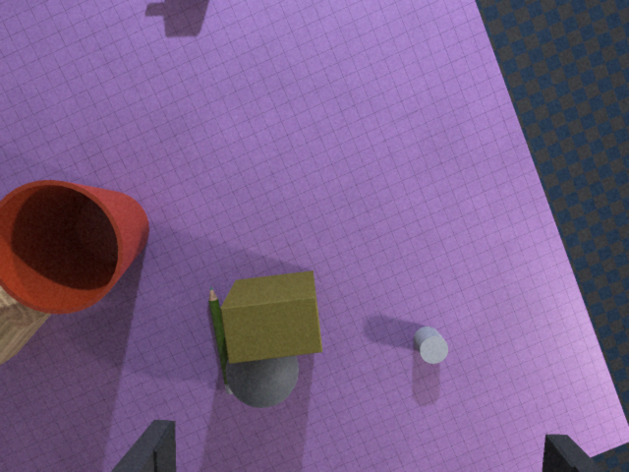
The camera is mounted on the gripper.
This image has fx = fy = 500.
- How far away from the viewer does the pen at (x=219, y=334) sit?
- Roughly 16.1 in.
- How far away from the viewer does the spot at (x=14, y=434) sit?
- Roughly 16.8 in.
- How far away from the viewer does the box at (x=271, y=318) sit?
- Roughly 13.1 in.
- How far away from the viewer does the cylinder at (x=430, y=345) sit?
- Roughly 15.7 in.
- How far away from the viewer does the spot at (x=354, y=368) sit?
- Roughly 16.7 in.
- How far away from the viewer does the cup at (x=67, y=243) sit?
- Roughly 15.0 in.
